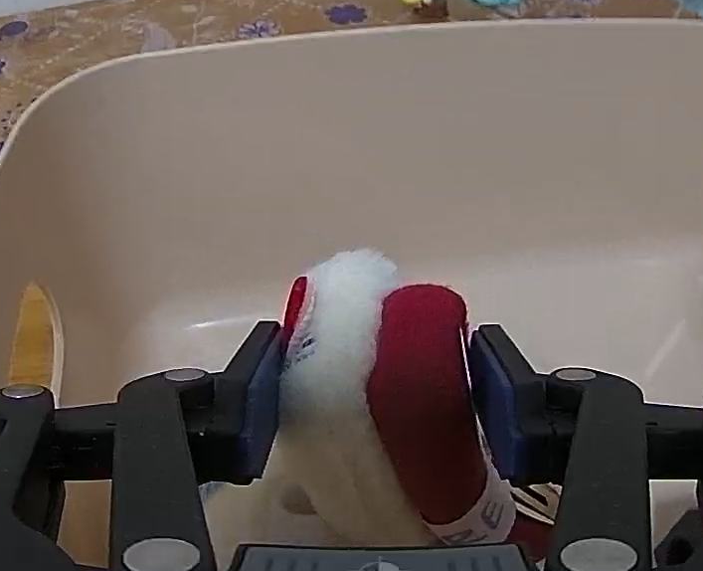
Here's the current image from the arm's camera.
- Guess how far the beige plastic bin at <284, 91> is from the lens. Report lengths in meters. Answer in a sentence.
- The depth of the beige plastic bin at <284, 91> is 0.233 meters.
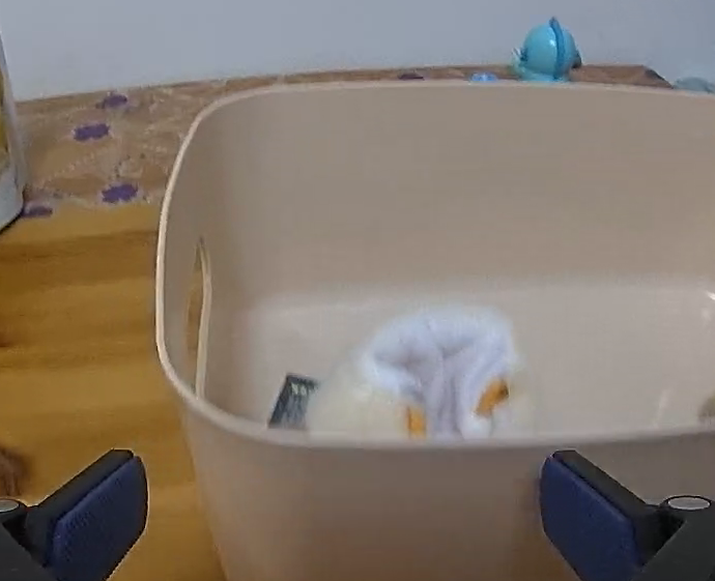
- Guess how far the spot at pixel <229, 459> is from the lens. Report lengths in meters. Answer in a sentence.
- The depth of the spot at pixel <229, 459> is 0.179 meters.
